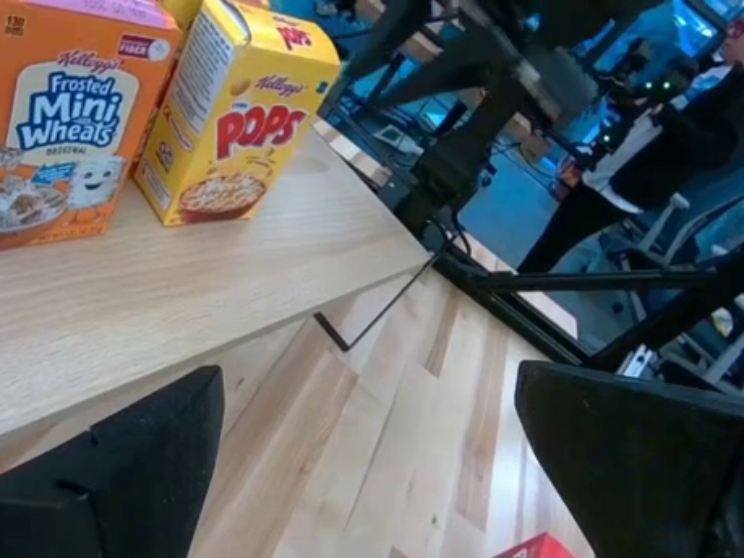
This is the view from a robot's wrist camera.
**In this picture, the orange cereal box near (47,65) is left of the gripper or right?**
left

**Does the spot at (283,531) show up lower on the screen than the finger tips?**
yes

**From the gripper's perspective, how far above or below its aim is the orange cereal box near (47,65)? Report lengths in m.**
0.070 m up

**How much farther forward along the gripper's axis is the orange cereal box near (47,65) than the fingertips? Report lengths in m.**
approx. 0.109 m

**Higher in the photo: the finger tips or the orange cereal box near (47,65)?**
the orange cereal box near (47,65)

